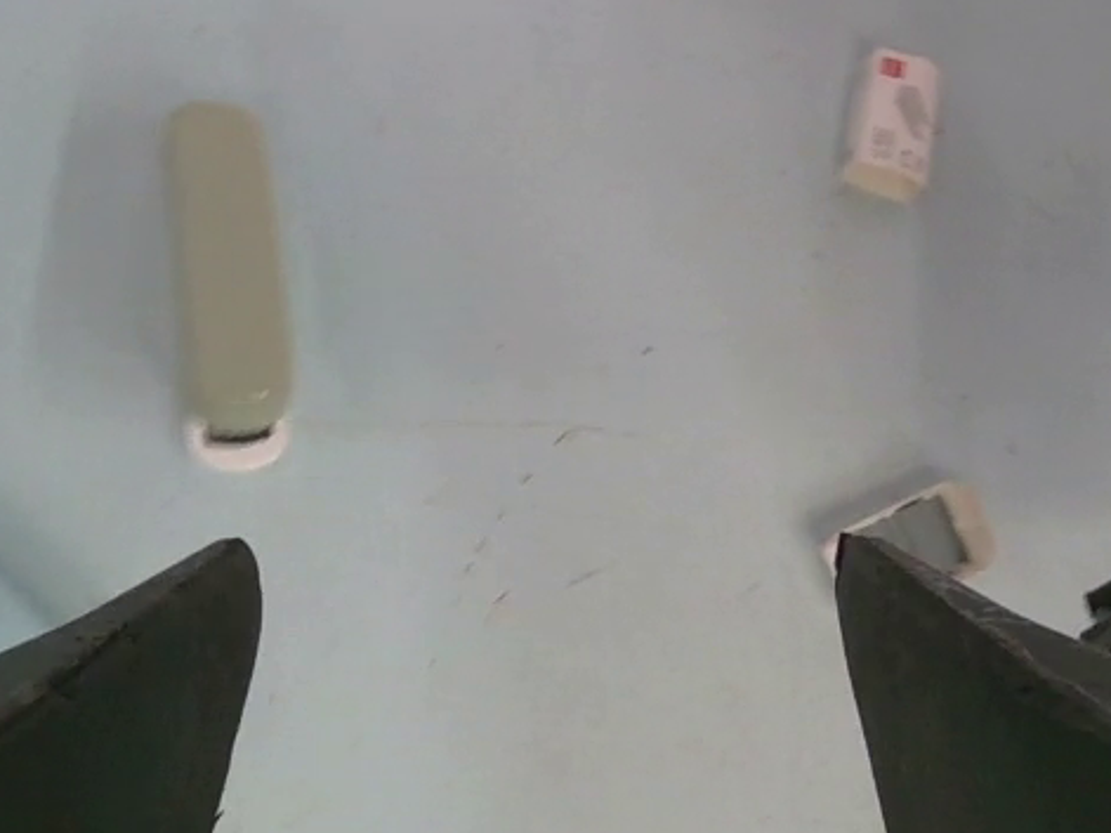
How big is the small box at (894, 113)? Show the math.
True size ≈ 5.7 cm
Endpoints: (881, 193), (905, 56)
Size in the image = √((905 − 881)² + (193 − 56)²) = 139 px
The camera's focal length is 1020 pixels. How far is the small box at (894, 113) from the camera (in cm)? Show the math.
Distance from the camera = focal length × true size / size in the image = 1020 × 5.7 / 139 = 41.8 cm
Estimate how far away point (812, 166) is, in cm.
39.9
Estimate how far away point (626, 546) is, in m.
0.342
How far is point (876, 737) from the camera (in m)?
0.134
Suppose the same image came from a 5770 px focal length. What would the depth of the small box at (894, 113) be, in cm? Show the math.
Distance from the camera = focal length × true size / size in the image = 5770 × 5.7 / 139 = 236.6 cm
